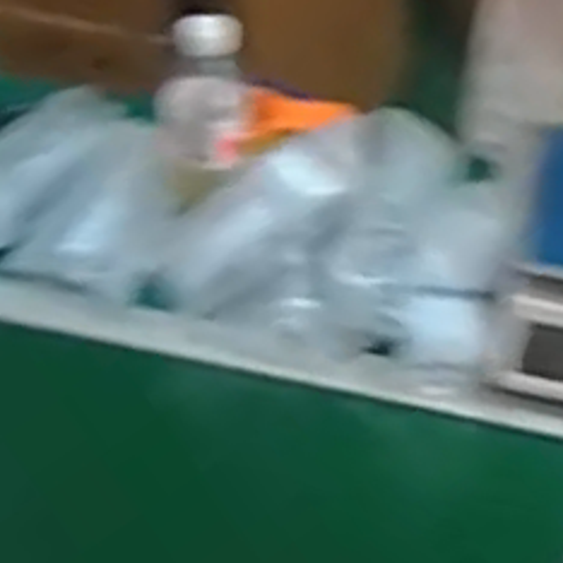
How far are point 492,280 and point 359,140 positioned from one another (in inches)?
6.25

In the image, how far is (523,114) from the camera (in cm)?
131.4

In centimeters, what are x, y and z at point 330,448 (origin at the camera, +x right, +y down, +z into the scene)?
(4.5, 15.6, 127.8)

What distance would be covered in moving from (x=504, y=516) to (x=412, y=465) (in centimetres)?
9.1

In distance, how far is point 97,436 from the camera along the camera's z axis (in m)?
1.286

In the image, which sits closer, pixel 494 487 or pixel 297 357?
pixel 297 357

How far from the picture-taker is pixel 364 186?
1.092 metres

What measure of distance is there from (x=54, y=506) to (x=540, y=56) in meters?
0.642

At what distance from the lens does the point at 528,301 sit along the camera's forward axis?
1.039m

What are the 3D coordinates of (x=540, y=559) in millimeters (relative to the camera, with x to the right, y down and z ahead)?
(226, 244, 1236)

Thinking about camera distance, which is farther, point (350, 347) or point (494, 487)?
point (494, 487)

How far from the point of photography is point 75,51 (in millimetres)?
1980

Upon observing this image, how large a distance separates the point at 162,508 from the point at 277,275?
0.308 m

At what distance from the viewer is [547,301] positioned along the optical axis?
1.034m

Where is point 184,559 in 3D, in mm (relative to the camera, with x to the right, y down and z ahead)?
(-94, 264, 1291)

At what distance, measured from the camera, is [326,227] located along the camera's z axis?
110.0 cm

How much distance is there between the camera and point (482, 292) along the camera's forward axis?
1.063 meters

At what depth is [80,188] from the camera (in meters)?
1.168

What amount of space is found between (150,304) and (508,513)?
38.6 cm

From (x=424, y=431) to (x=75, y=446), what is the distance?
329mm
